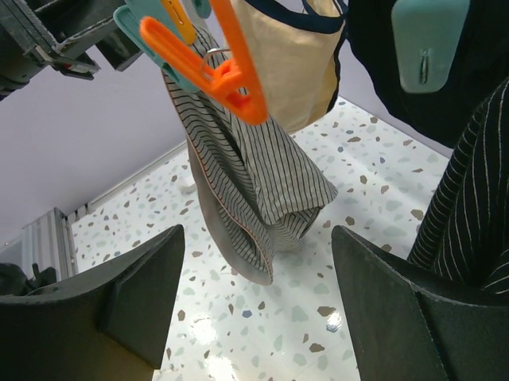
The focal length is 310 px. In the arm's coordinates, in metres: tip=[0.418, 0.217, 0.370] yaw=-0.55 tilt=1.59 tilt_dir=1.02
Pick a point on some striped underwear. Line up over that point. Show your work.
Striped underwear: pixel (254, 182)
Where the gripper would land: (339, 376)
Error right in the picture ≈ -0.040 m
Error up in the picture ≈ 0.141 m
Picture right, in the arm's axes = (cos(yaw), sin(yaw)) = (cos(-0.55), sin(-0.55)) = (0.853, -0.523)
Picture up, in the arm's axes = (-sin(yaw), cos(yaw)) = (0.523, 0.853)
Move = error right × picture right + error up × picture up = -0.040 × (0.853, -0.523) + 0.141 × (0.523, 0.853) = (0.040, 0.141) m
Target = tip + move = (0.418, 0.217) + (0.040, 0.141) = (0.458, 0.358) m
Distance to move = √(0.040² + 0.141²) = 0.147 m
Lined up before the move (within 0.02 m)? 0.147 ≥ 0.02, so no
